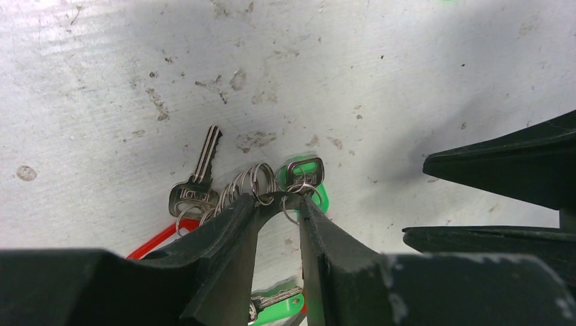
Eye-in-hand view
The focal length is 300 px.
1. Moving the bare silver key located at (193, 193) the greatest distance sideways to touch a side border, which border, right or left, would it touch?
right
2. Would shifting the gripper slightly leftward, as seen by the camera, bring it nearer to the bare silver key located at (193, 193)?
yes
